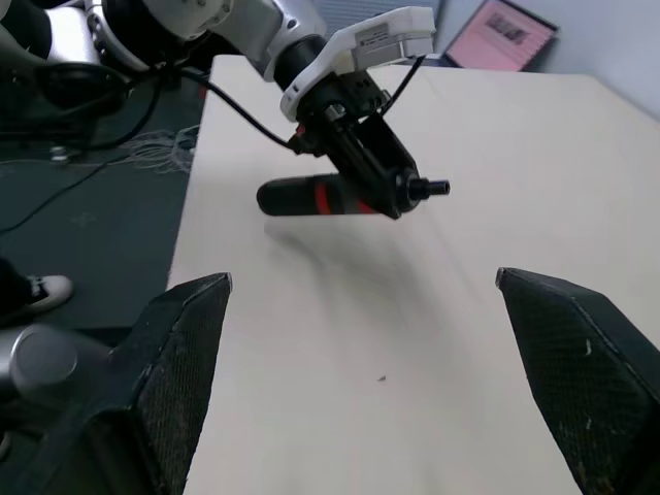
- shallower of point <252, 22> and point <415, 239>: Point <252, 22>.
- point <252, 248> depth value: 14.2 inches.
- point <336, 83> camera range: 10.3 inches.
